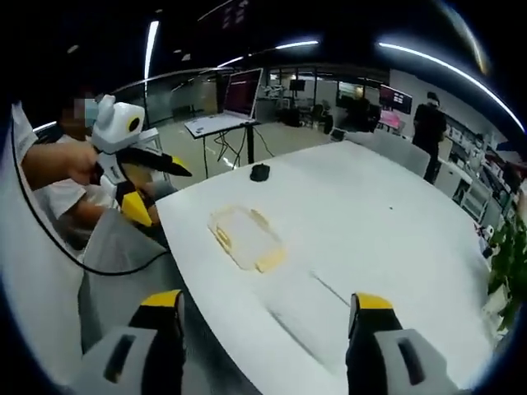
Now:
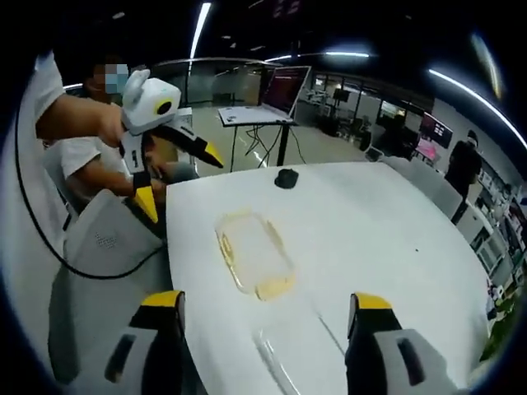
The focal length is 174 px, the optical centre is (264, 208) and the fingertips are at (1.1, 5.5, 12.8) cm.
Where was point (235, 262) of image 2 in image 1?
[232, 248]
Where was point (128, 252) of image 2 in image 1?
[137, 255]
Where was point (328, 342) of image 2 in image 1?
[327, 295]
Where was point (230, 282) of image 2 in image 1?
[232, 264]
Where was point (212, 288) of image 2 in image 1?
[218, 272]
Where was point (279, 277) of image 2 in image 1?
[272, 252]
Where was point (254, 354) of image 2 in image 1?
[266, 315]
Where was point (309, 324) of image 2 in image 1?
[307, 284]
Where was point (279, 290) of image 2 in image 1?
[274, 261]
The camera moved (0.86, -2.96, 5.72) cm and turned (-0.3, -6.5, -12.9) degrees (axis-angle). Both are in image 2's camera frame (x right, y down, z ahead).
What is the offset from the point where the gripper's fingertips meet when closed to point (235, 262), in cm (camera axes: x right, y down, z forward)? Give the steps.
Match in image 1: (232, 248)
Lens distortion: too large to triangulate
Depth ≈ 30.1 cm
Right of the camera ≈ -5.4 cm
Down from the camera ≈ 9.8 cm
Offset = (right, down, depth) - fingertips = (-5.4, 9.8, 30.1) - (1.1, 5.5, 12.8) = (-6.5, 4.3, 17.3) cm
Between the fingers? no
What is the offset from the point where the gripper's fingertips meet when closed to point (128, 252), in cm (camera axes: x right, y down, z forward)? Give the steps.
Match in image 1: (137, 255)
Lens distortion: too large to triangulate
Depth ≈ 20.6 cm
Right of the camera ≈ -21.6 cm
Down from the camera ≈ 6.9 cm
Offset = (right, down, depth) - fingertips = (-21.6, 6.9, 20.6) - (1.1, 5.5, 12.8) = (-22.7, 1.4, 7.8) cm
Between the fingers? no
